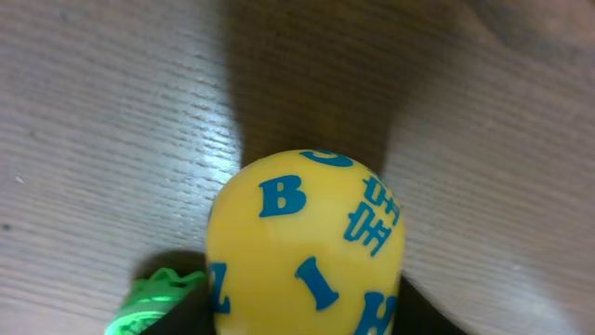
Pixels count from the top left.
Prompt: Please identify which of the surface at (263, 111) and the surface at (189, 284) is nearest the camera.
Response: the surface at (263, 111)

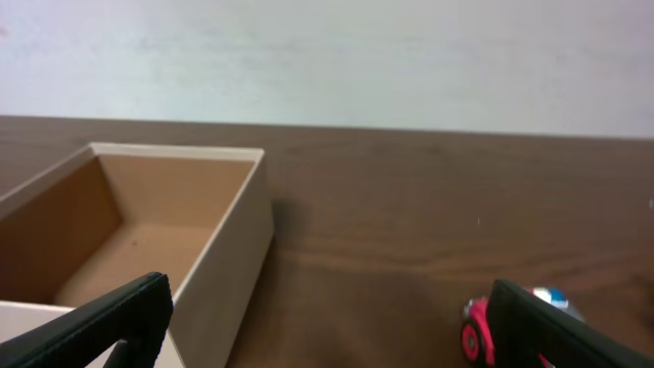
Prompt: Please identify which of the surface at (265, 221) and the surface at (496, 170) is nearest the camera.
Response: the surface at (265, 221)

